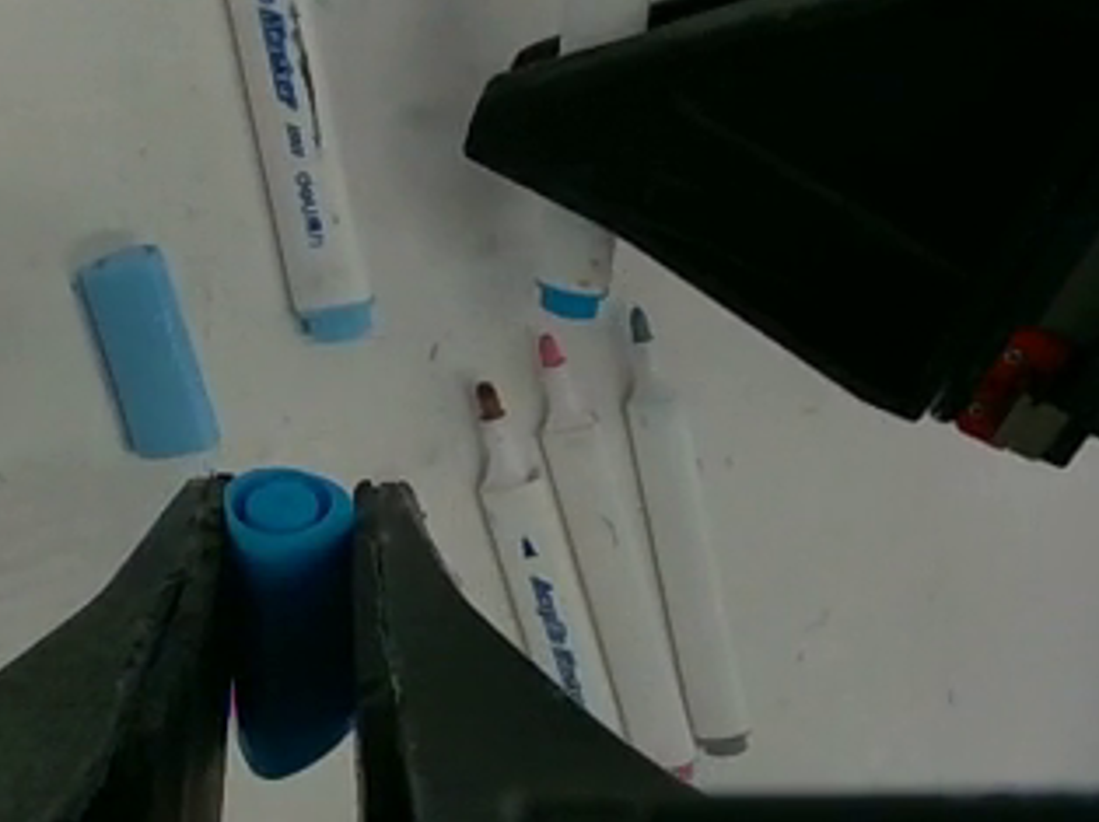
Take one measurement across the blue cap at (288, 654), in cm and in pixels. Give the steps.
Actual size ≈ 2.9 cm
Opposite edges: (288, 470), (288, 774)
Apparent size = 774 - 470 = 304 px
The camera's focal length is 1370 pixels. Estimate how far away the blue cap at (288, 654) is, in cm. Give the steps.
Distance from the camera = focal length * actual size / apparent size = 1370 * 2.9 / 304 = 13.1 cm
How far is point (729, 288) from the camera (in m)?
0.199
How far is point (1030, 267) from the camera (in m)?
0.171
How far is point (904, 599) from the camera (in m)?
0.413
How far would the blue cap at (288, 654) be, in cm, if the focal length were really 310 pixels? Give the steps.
Distance from the camera = focal length * actual size / apparent size = 310 * 2.9 / 304 = 3.0 cm
